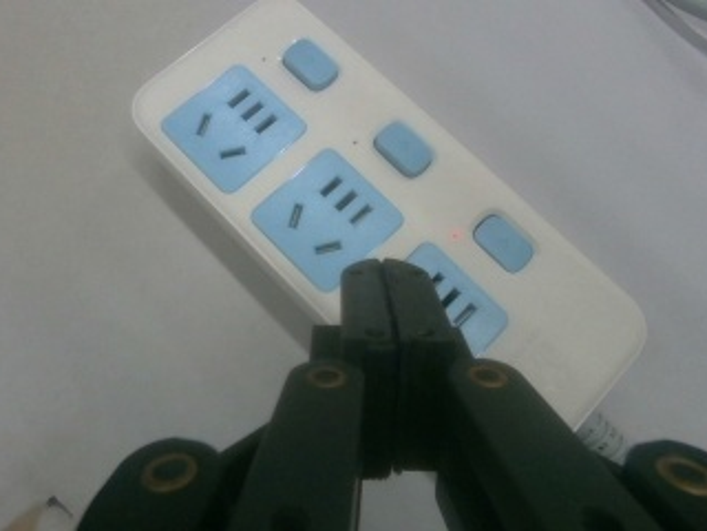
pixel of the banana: Banana not found
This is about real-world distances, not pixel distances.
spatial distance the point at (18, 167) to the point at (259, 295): 0.101 meters
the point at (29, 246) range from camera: 0.164 meters
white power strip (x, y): (389, 211)
